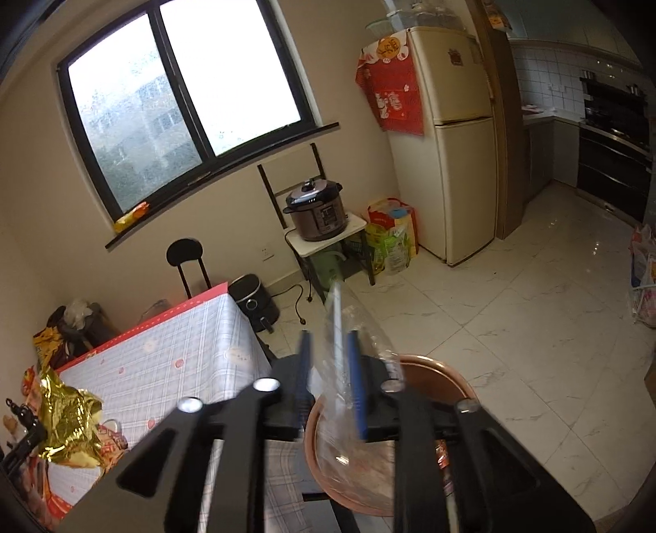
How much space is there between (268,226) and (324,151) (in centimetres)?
56.5

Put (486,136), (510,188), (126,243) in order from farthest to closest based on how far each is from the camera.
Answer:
1. (510,188)
2. (126,243)
3. (486,136)

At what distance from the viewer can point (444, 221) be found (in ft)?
4.172

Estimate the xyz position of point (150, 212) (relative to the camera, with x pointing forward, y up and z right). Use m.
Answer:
(1.128, 0.335, -0.981)

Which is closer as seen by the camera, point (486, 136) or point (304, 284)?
point (486, 136)

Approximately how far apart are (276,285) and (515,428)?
5.279ft

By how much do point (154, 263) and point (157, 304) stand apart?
28.9 centimetres

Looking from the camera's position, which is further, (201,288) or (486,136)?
(201,288)

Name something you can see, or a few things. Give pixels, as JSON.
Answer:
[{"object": "clear plastic bag", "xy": [352, 328]}]

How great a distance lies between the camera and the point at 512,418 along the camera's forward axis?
0.674 metres

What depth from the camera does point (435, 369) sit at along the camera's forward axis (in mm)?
342

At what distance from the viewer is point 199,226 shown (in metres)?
1.307

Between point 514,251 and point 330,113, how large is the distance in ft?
4.818

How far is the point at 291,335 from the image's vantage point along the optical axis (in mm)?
1406

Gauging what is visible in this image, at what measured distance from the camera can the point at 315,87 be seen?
1.180 meters

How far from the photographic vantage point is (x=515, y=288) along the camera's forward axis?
1.137m

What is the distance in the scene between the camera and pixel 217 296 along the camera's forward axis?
2.018 ft

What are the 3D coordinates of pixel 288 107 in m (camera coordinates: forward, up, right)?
(1.318, 1.032, -0.242)
